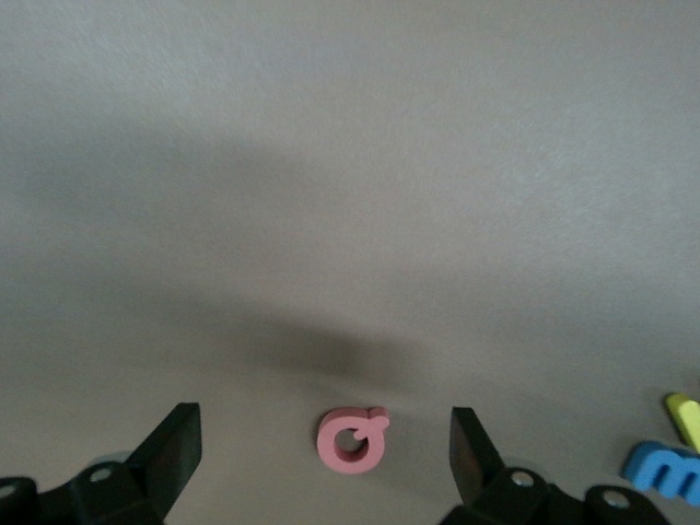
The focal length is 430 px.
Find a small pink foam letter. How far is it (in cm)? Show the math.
Location: (368, 423)
Edges: (317, 440), (384, 440)
Size in the image = 384 - 317 = 67 px
Real size ~ 3.2 cm
Distance from the camera = focal length * real size / size in the image = 430 * 3.2 / 67 = 20.5 cm
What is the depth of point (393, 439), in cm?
21.2
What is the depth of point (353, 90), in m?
0.177
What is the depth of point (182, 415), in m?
0.137
